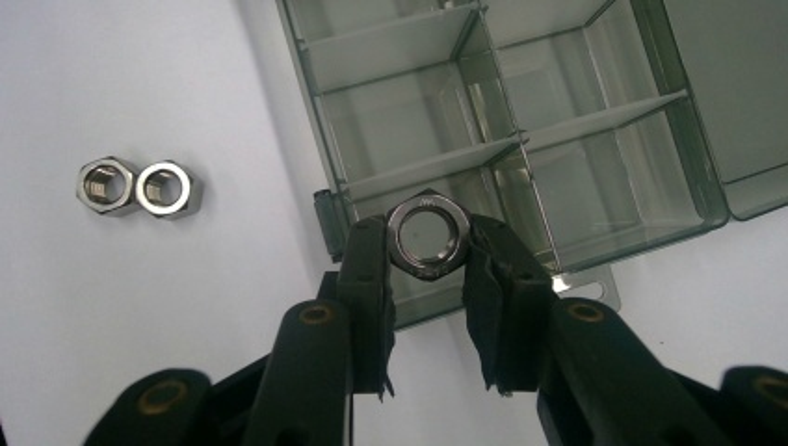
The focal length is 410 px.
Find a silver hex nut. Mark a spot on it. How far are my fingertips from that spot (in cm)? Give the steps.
Where the fingertips would meet: pixel (425, 246), depth ≈ 11.2 cm
Silver hex nut: pixel (428, 268), depth ≈ 9.2 cm
Ahead = object depth - fingertip depth = 9.2 - 11.2 = -2.0 cm
Right of the fingertips ≈ -0.1 cm
Down from the fingertips ≈ 0.4 cm
Distance = √(ahead² + right² + down²) = √((-2.0)² + (-0.1)² + 0.4²) = 2.0 cm
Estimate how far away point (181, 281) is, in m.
0.166
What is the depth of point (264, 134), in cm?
17.1
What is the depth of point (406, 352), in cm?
17.2
